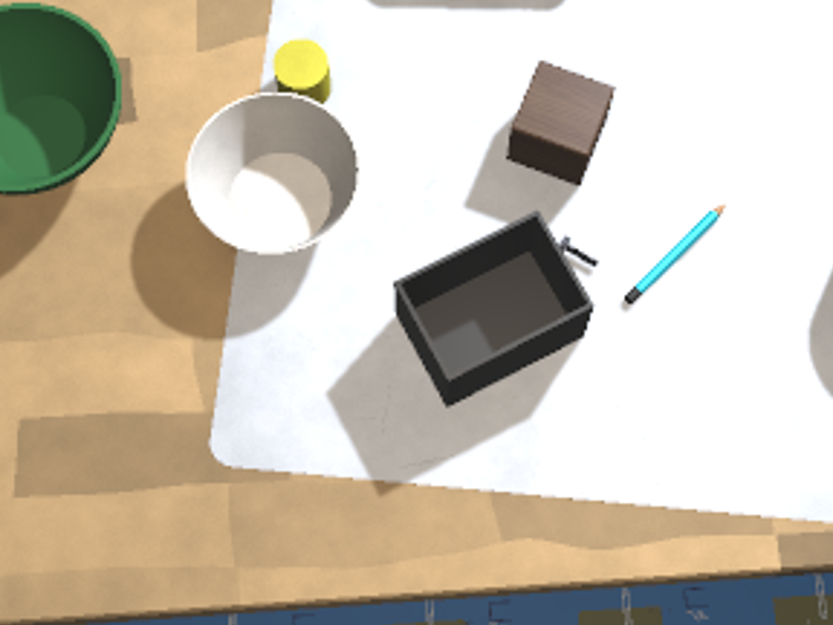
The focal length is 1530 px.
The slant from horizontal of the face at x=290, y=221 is 0°.
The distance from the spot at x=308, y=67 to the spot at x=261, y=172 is 75 mm.
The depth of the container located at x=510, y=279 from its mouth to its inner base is 64 mm.
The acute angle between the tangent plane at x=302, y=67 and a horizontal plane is 1°.
